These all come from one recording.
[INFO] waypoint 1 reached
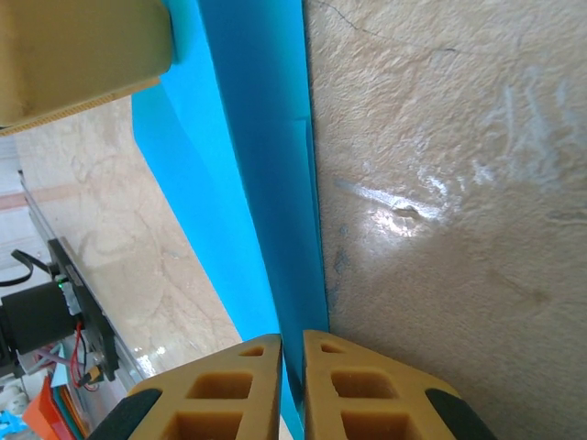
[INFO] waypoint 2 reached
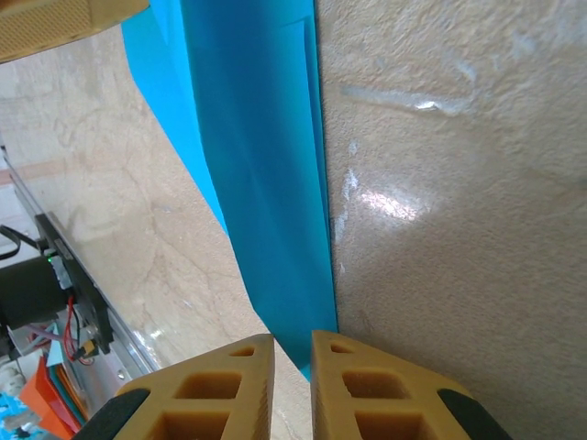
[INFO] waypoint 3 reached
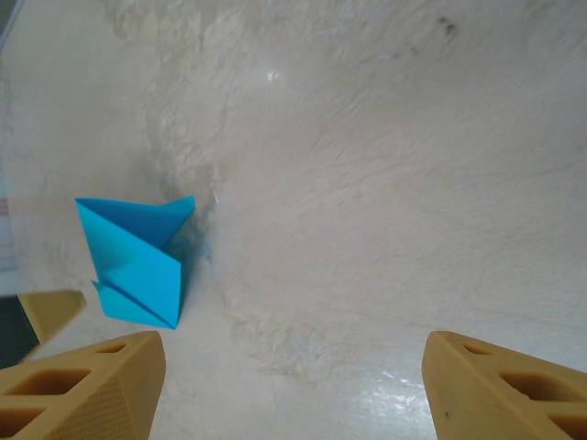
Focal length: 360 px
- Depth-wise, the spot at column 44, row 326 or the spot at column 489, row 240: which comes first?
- The spot at column 489, row 240.
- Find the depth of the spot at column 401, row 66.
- Around 0.176 metres.
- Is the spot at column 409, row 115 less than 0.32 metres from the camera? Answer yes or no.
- Yes.
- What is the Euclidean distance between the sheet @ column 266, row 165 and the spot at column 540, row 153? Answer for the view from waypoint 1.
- Around 0.056 metres.
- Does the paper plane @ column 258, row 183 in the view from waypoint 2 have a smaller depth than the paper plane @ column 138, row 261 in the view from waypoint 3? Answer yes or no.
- Yes.
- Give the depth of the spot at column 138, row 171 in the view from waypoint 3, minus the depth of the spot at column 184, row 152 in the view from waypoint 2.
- 0.214 metres.
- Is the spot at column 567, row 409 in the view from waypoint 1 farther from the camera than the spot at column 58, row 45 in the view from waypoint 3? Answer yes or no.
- No.
